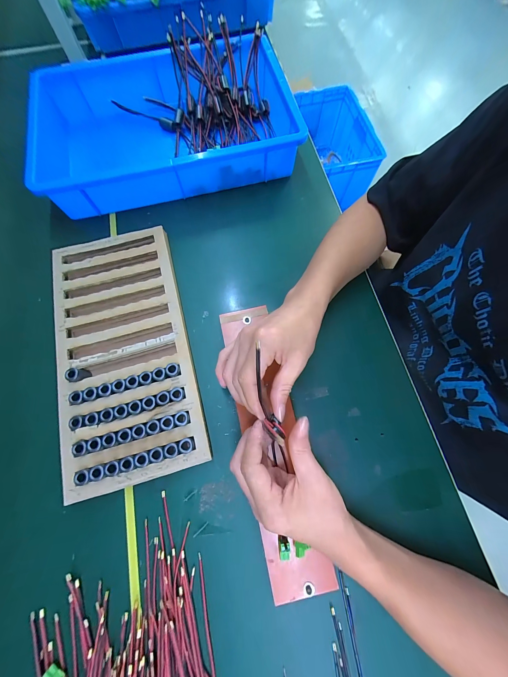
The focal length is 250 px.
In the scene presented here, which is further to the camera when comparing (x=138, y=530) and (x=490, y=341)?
(x=138, y=530)

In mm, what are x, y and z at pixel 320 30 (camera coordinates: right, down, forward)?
(421, -1954, 1591)

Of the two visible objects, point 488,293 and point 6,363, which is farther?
point 6,363

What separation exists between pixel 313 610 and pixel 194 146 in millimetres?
702

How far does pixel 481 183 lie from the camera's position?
0.227 metres

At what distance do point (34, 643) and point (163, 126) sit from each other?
74.6 cm

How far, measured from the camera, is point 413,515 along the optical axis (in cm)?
29.6

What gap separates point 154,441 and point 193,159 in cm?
39.4

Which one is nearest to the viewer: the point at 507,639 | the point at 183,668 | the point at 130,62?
the point at 507,639

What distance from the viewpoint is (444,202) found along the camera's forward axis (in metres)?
0.262

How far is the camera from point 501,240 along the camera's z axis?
21.3 centimetres

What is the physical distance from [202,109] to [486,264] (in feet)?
1.627

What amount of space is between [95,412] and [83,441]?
34 millimetres

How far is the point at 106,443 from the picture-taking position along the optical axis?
0.985 ft

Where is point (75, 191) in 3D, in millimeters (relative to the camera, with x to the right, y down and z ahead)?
(-262, -216, 368)

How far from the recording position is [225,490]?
31.4cm

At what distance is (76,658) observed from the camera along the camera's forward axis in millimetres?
264

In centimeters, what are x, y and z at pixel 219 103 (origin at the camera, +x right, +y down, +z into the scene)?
(-6.1, -41.0, 43.8)

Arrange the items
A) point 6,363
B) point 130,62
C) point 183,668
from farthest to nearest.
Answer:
1. point 130,62
2. point 6,363
3. point 183,668

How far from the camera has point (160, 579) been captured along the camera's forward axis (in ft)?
0.919

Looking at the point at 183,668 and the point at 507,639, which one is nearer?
the point at 507,639

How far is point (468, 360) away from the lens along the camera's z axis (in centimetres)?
26.1

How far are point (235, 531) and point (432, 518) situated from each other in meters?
0.232
